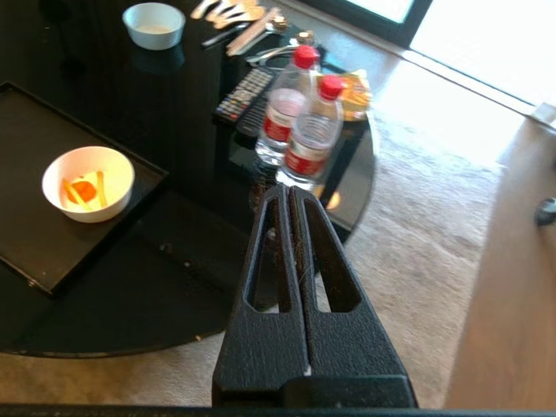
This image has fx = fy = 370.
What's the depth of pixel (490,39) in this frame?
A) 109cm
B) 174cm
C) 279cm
B
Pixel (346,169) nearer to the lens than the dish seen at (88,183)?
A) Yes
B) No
B
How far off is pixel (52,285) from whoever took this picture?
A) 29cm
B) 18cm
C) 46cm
C
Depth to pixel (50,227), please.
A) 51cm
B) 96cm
A
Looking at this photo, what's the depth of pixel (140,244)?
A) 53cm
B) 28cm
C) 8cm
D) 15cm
A
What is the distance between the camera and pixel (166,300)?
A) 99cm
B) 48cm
B
